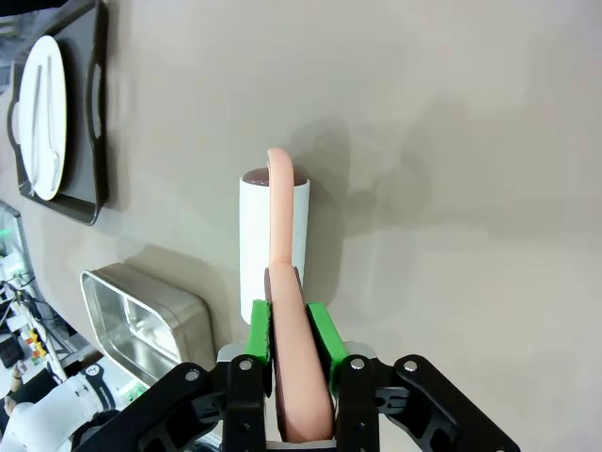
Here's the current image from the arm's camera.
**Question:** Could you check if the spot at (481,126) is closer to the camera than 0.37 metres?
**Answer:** yep

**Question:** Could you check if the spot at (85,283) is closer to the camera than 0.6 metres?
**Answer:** yep

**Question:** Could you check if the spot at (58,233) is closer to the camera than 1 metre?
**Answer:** yep

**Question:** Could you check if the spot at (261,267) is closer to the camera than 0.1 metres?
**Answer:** nope

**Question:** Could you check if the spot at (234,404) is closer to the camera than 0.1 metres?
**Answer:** yep

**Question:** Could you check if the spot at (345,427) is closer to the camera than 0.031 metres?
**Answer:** nope

